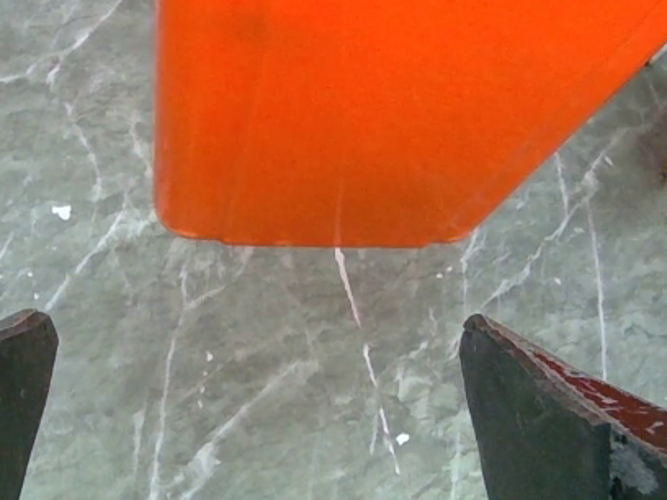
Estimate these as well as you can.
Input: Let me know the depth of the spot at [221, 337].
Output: 17.2 inches.
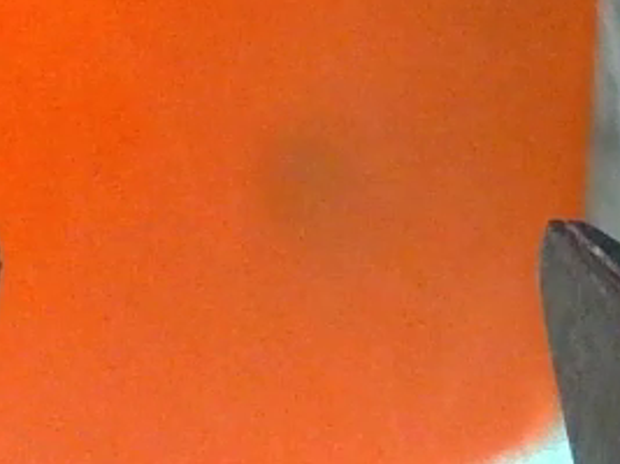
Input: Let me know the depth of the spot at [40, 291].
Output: 6.6 inches.
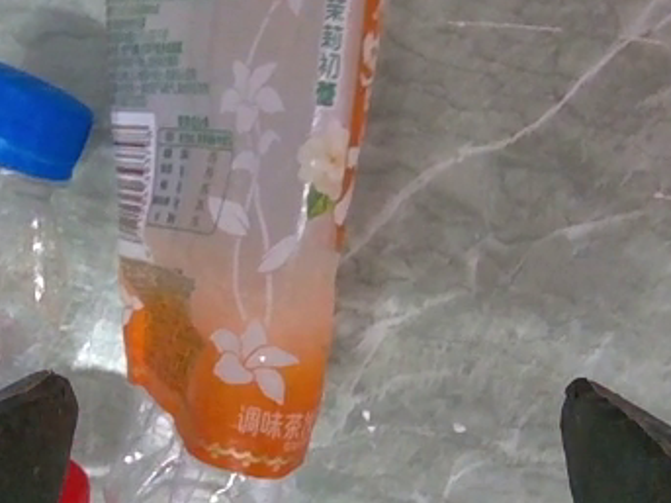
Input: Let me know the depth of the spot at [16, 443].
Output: 4.9 inches.
